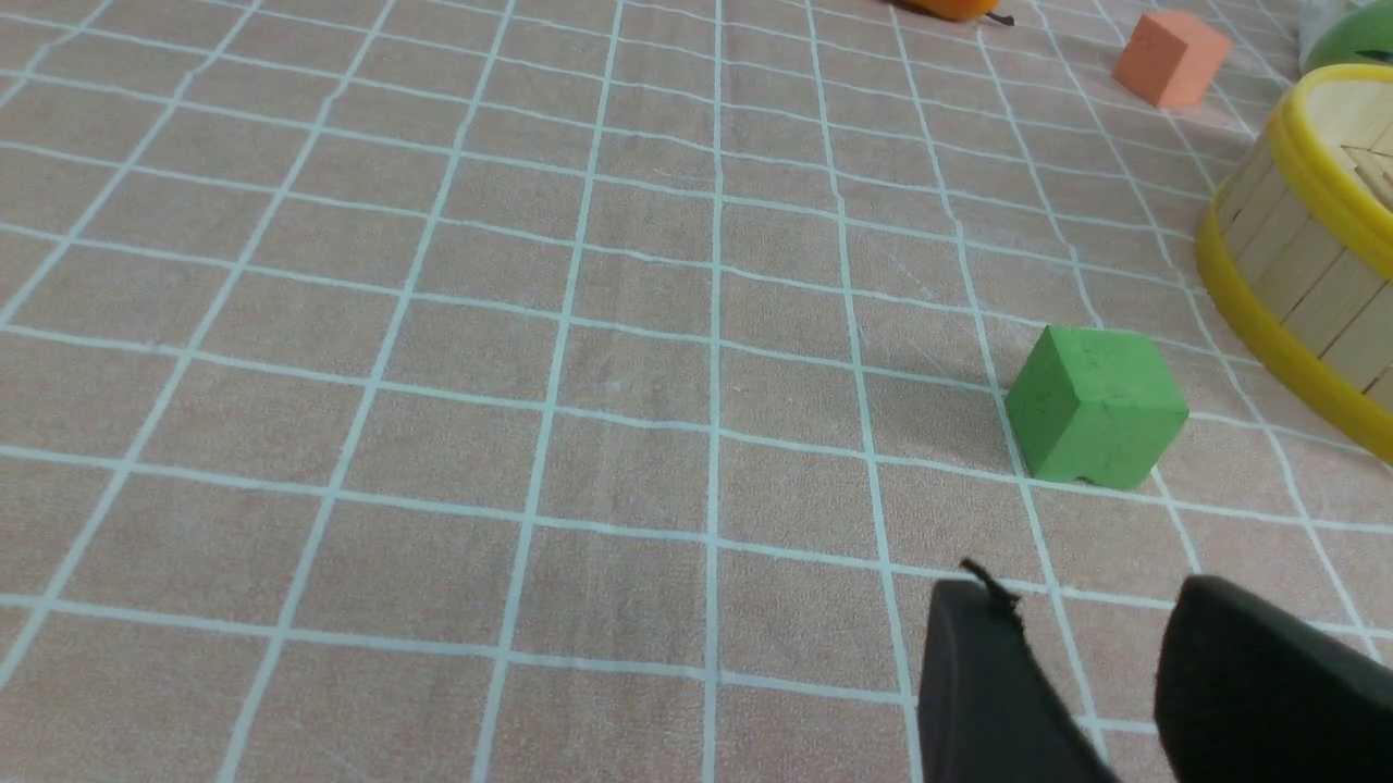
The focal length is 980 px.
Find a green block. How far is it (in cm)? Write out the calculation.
Pixel: (1093, 406)
Edges: (1006, 398), (1187, 417)
Span in pixels = √((1187 − 1006)² + (417 − 398)²) = 182 px
Actual span ≈ 5.6 cm
Depth = focal length × actual span / span in pixels = 980 × 5.6 / 182 = 30.2 cm
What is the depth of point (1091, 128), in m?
0.501
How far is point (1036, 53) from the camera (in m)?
0.556
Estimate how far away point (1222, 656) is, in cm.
10.4
